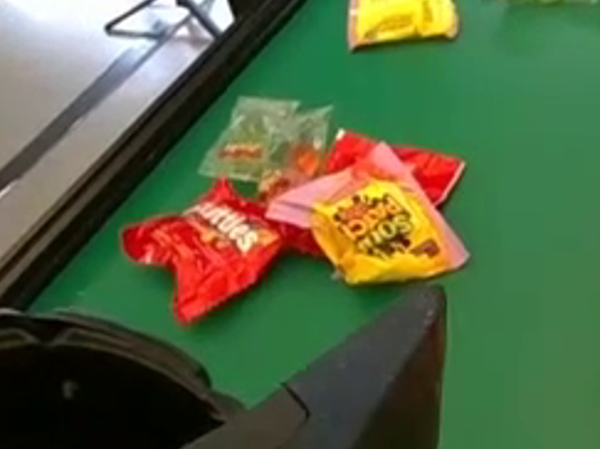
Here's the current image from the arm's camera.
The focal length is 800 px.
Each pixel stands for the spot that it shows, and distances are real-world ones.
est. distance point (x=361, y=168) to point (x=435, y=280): 0.071m
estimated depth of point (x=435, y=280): 0.378m
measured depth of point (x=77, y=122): 2.158m
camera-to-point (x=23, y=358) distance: 0.239m
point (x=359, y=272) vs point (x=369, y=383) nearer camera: point (x=369, y=383)
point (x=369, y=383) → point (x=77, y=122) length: 2.170m
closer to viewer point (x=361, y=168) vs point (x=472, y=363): point (x=472, y=363)
